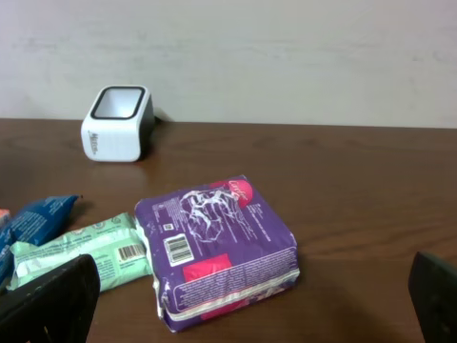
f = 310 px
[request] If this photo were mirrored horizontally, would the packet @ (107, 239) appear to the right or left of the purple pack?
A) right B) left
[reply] A)
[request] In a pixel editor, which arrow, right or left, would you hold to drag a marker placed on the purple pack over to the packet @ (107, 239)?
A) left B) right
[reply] A)
